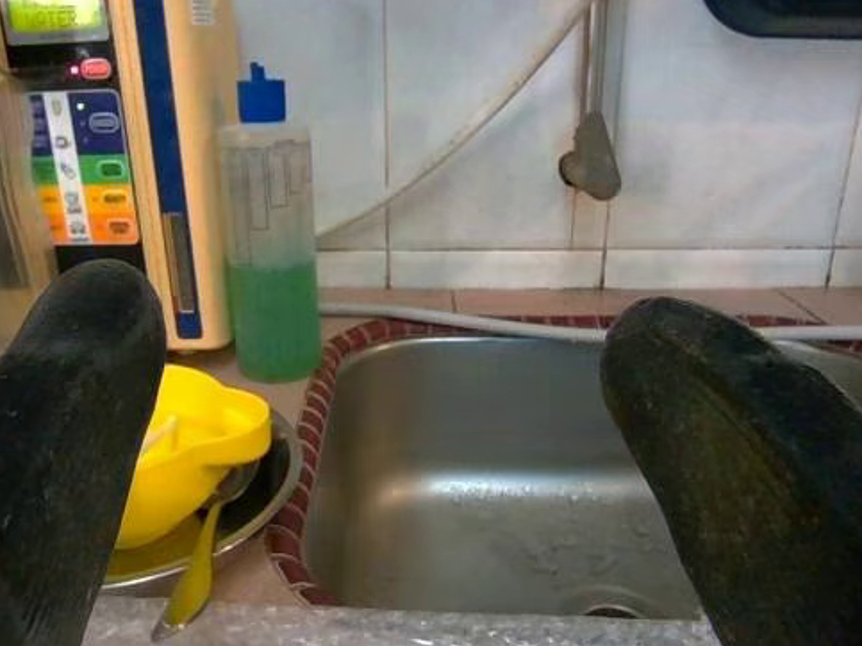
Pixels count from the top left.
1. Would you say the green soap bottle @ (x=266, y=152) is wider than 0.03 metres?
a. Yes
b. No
a
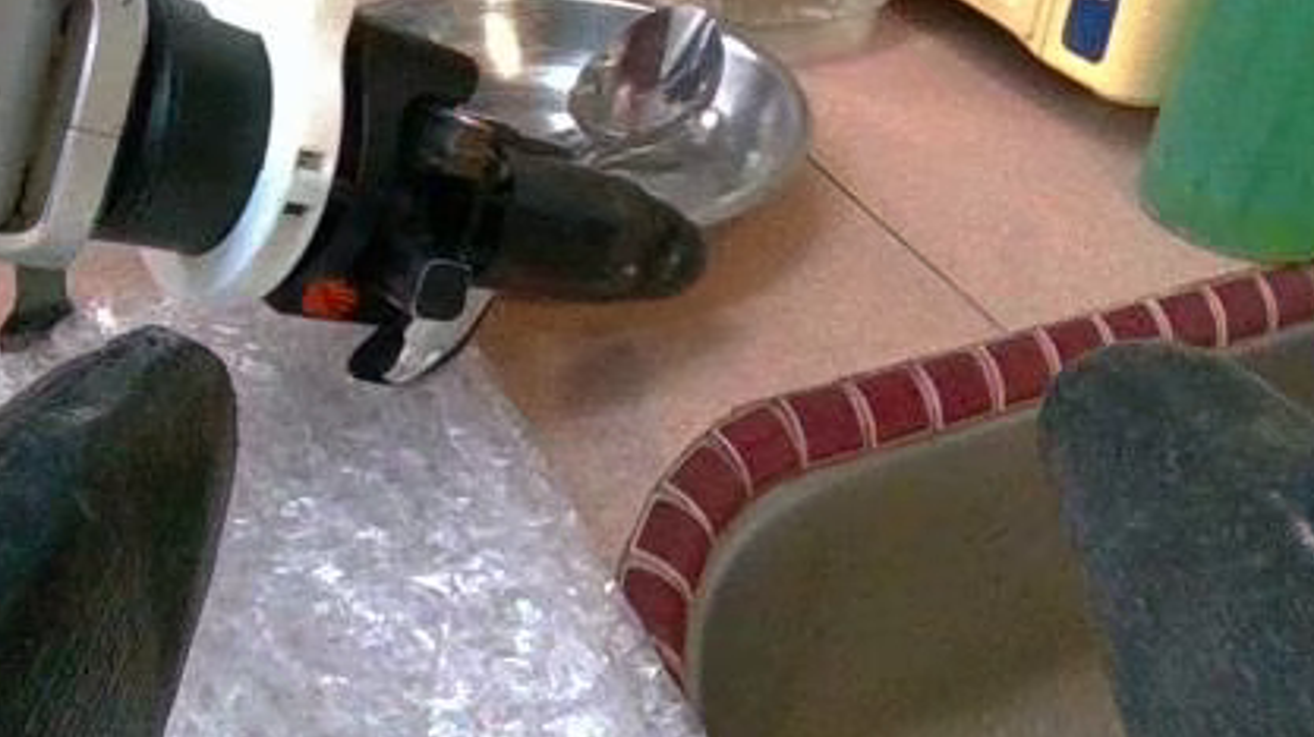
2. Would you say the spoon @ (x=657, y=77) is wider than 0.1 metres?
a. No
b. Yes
a
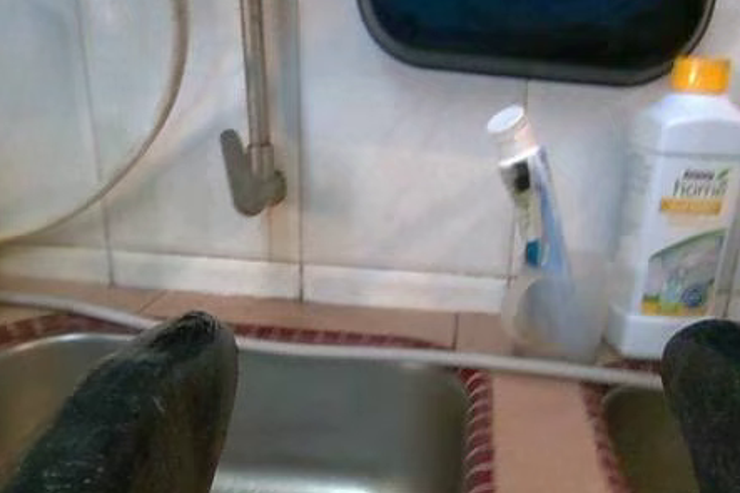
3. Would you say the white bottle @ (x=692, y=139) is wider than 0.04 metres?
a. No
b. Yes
b
